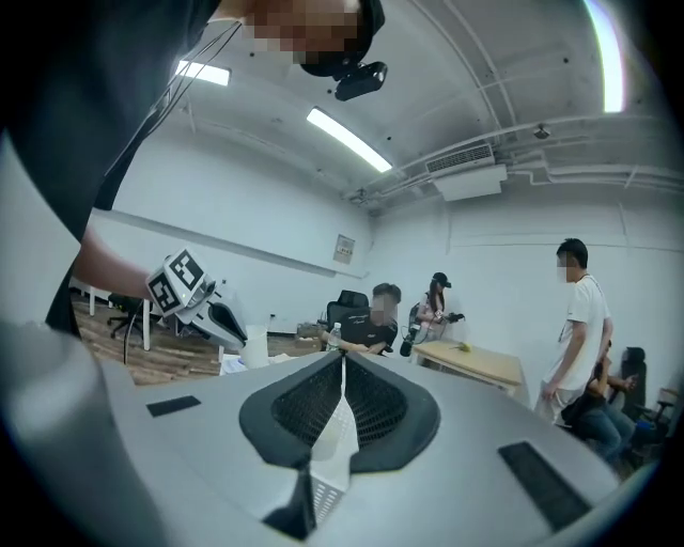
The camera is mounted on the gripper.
real distance the point at 274,161 to the point at 484,271: 12.4 ft
depth at the point at 344,262: 11.3 ft
the point at 345,200 farther than the point at 407,172 by: 2.9 ft
the point at 266,240 depth estimate: 8.4 ft
farther one between the point at 449,300 and the point at 274,161: The point at 274,161
